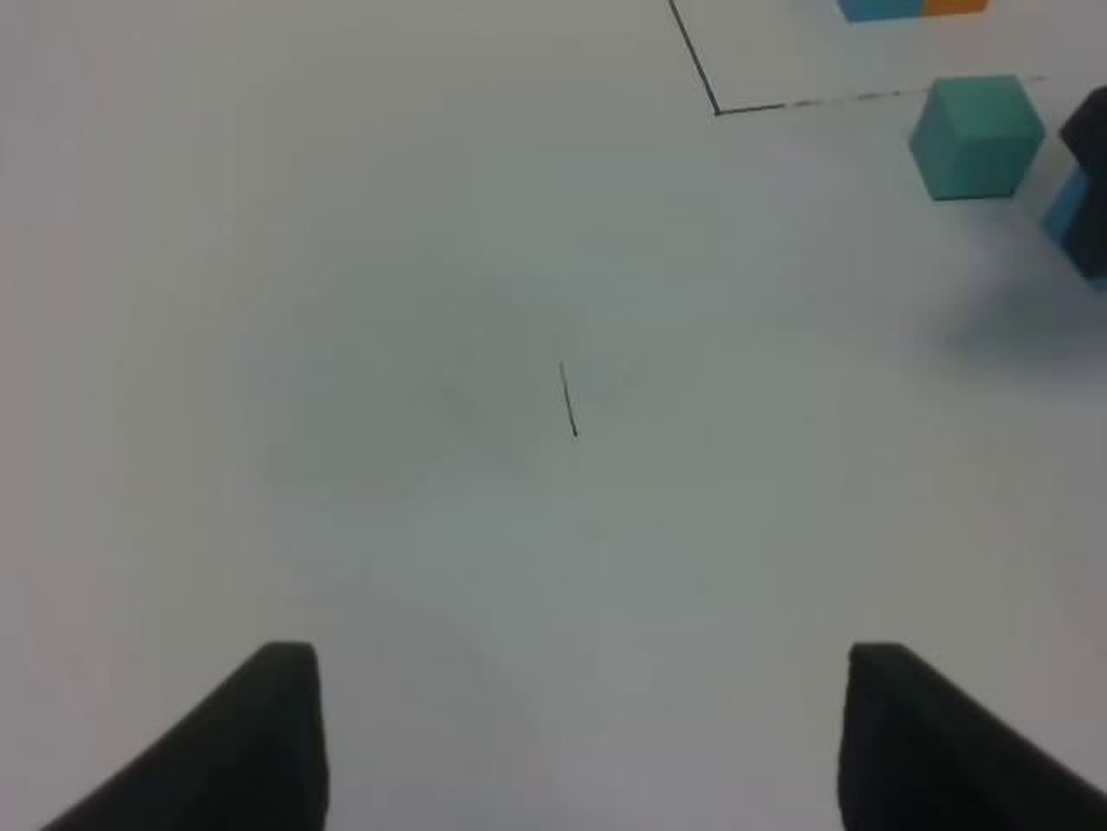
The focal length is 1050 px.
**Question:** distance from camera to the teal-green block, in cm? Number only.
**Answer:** 43.6

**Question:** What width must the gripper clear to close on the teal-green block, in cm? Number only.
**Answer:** 5.8

